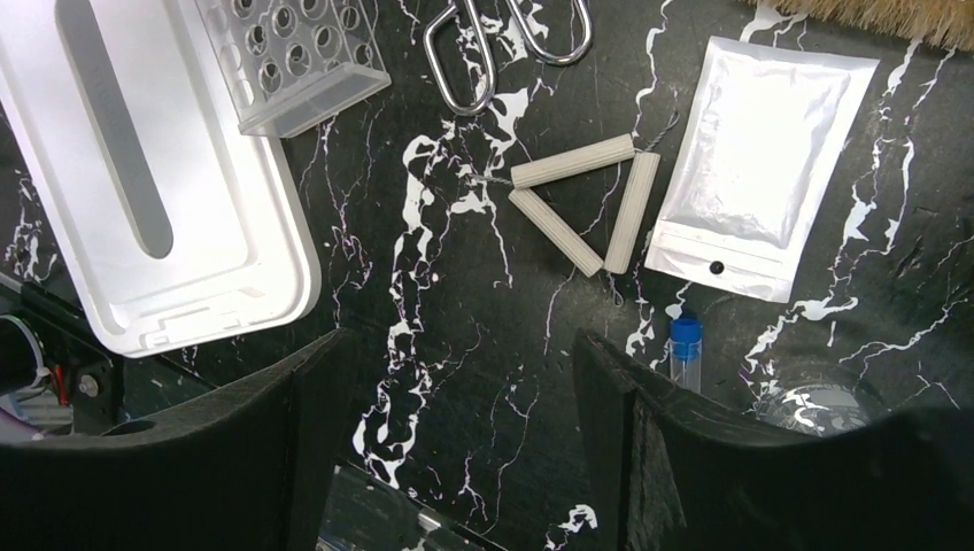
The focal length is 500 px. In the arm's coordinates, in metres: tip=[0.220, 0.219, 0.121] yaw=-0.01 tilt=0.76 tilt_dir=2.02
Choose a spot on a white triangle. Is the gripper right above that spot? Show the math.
White triangle: at (580, 211)
Where the gripper would land: (554, 274)
Gap right in the image ~ 0.012 m
Gap up in the image ~ 0.032 m
Image right, in the arm's axes = (cos(yaw), sin(yaw)) = (cos(-0.01), sin(-0.01)) = (1.000, -0.010)
Image up, in the arm's axes = (-sin(yaw), cos(yaw)) = (0.010, 1.000)
Move = gap right * image right + gap up * image up = 0.012 * (1.000, -0.010) + 0.032 * (0.010, 1.000) = (0.012, 0.032) m
Target = tip + move = (0.220, 0.219) + (0.012, 0.032) = (0.232, 0.251) m
Distance to move = sqrt(0.012**2 + 0.032**2) = 0.034 m
Lined up (within 0.02 m)? 0.034 >= 0.02, so no
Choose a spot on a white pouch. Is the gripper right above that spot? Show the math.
White pouch: at (763, 161)
Where the gripper would land: (554, 274)
Gap right in the image ~ 0.086 m
Gap up in the image ~ 0.054 m
Image right, in the arm's axes = (cos(yaw), sin(yaw)) = (cos(-0.01), sin(-0.01)) = (1.000, -0.010)
Image up, in the arm's axes = (-sin(yaw), cos(yaw)) = (0.010, 1.000)
Move = gap right * image right + gap up * image up = 0.086 * (1.000, -0.010) + 0.054 * (0.010, 1.000) = (0.087, 0.053) m
Target = tip + move = (0.220, 0.219) + (0.087, 0.053) = (0.307, 0.272) m
Distance to move = sqrt(0.087**2 + 0.053**2) = 0.102 m
Lined up (within 0.02 m)? 0.102 >= 0.02, so no
